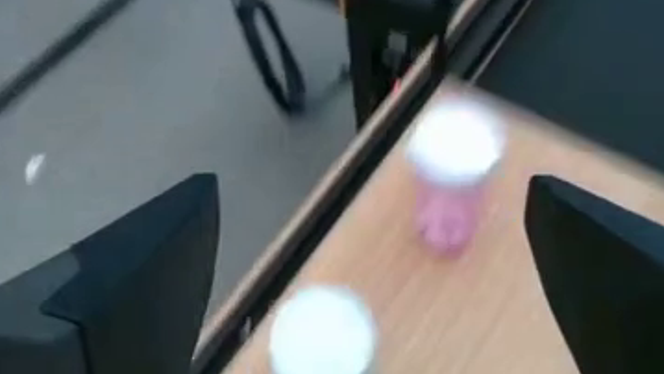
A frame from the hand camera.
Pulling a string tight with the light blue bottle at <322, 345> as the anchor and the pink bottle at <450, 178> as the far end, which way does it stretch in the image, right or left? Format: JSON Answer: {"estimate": "right"}
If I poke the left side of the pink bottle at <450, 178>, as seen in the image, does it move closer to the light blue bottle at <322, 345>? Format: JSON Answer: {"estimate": "no"}
